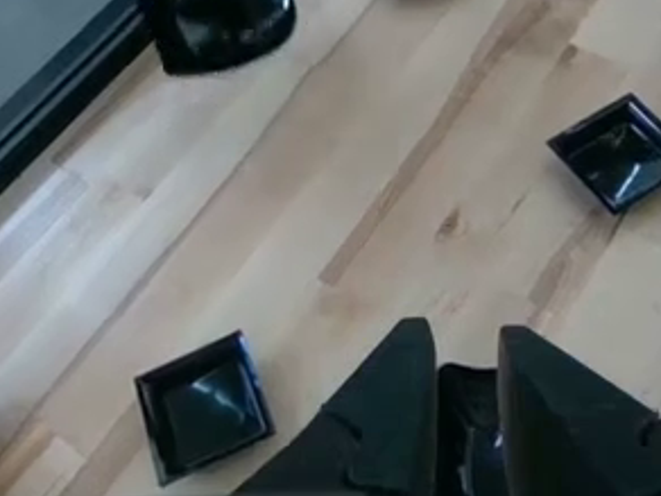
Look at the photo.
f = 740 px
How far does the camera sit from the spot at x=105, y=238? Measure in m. 0.474 m
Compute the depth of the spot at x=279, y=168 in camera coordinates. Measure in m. 0.469 m
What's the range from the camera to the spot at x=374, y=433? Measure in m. 0.071 m
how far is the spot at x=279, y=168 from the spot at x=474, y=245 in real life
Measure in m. 0.136 m
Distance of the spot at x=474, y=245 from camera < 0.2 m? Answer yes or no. no
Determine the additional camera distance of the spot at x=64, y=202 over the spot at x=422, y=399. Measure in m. 0.417 m
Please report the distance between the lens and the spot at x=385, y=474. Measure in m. 0.063 m
